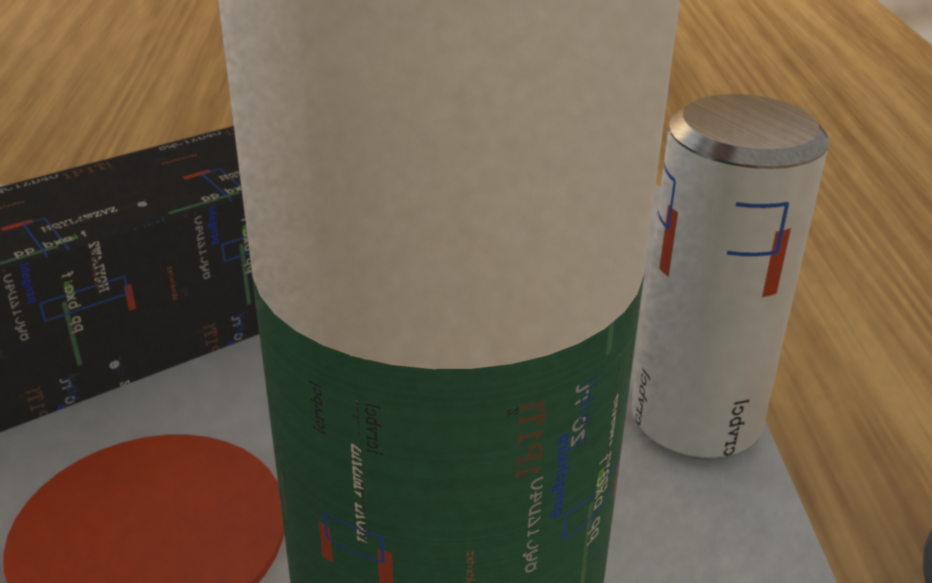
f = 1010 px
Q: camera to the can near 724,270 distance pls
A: 34.5 cm or so.
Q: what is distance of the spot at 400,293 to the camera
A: It's about 18.4 cm away.
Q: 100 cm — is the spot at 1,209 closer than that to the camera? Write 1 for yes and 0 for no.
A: 1
